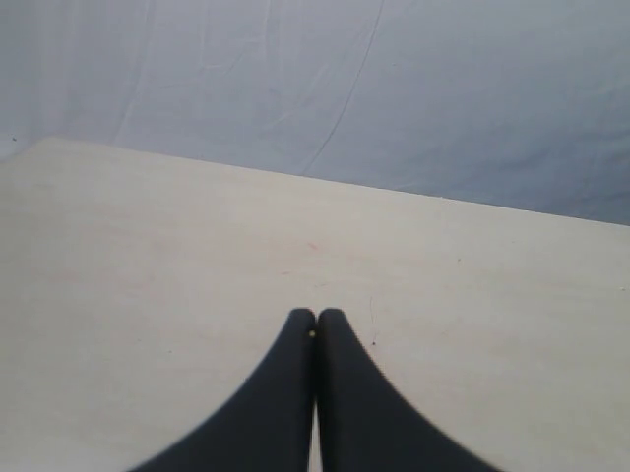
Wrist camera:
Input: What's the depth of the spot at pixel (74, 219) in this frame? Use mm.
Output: 514 mm.
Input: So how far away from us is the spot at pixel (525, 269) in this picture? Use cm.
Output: 54.0 cm.
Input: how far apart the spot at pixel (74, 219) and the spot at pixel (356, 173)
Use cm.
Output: 38.3 cm.
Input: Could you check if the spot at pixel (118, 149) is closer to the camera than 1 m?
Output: Yes.
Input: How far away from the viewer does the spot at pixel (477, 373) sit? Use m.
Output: 0.392 m.
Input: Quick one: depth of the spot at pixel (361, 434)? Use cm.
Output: 6.7 cm.
